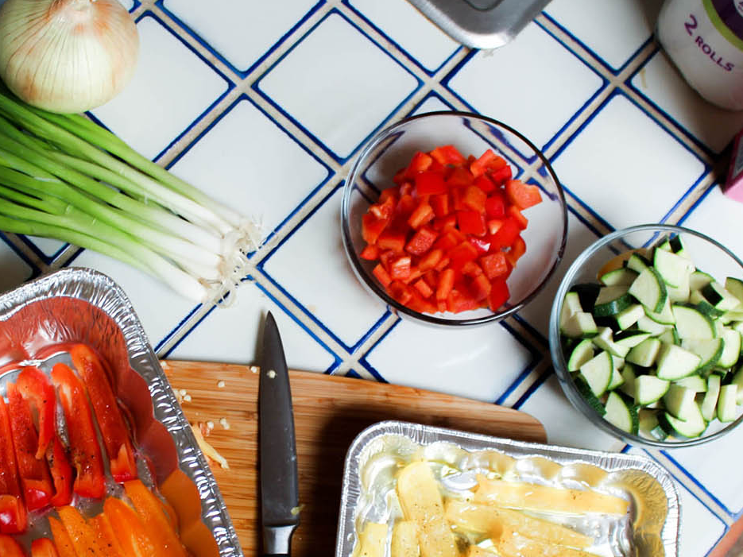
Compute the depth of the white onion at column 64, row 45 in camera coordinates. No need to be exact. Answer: Its depth is about 614 mm.
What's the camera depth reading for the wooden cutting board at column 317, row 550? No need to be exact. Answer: The camera is 640 mm from the wooden cutting board at column 317, row 550.
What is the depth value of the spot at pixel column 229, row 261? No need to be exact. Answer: Roughly 660 mm.
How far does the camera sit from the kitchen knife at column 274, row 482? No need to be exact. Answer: Approximately 619 mm.
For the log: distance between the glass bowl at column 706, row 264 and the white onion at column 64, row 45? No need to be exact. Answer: ~406 mm
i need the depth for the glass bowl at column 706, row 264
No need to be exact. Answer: Close to 656 mm.
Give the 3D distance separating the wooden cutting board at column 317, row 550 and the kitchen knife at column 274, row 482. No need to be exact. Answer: Looks like 54 mm.
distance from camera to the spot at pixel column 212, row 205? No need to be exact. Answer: 664 mm from the camera.
